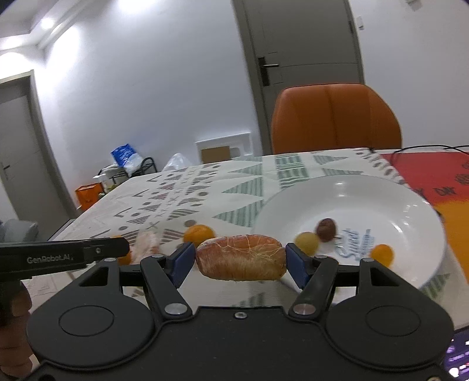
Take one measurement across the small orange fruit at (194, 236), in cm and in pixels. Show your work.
True size: about 3.6 cm
Edge pixels: (184, 242), (210, 228)
Size in the image = sqrt((210 - 184)^2 + (242 - 228)^2) = 30 px
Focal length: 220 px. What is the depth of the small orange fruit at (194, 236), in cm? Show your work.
Distance from the camera = focal length * true size / size in the image = 220 * 3.6 / 30 = 26.4 cm
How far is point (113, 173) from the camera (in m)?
1.883
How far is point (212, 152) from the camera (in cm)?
175.8
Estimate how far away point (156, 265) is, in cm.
8.5
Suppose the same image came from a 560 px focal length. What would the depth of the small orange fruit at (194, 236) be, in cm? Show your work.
Distance from the camera = focal length * true size / size in the image = 560 * 3.6 / 30 = 67.2 cm
